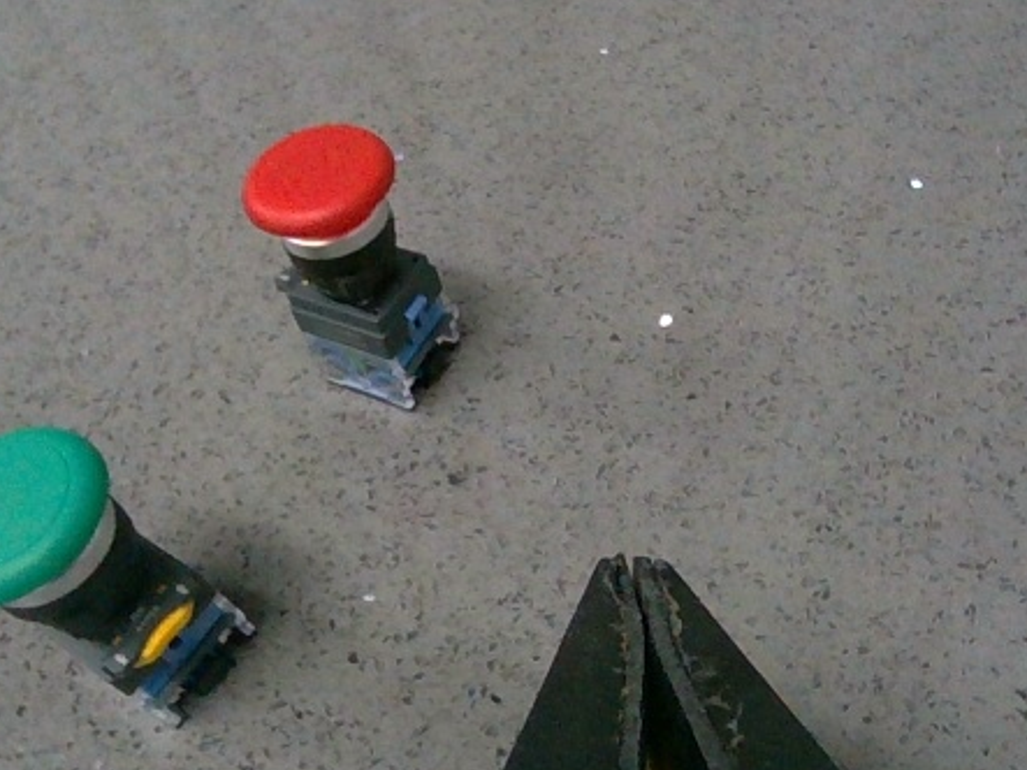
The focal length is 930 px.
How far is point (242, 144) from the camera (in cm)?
37.2
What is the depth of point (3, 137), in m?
0.40
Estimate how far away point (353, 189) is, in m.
0.22
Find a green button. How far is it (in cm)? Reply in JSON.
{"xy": [10, 513], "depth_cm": 17.8}
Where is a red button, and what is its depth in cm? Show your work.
Location: (321, 182)
Edge pixels: (246, 183), (390, 183)
Size in pixels = 390 - 246 = 144 px
True size ≈ 3.6 cm
Distance from the camera = focal length · true size / size in pixels = 930 · 3.6 / 144 = 23.2 cm
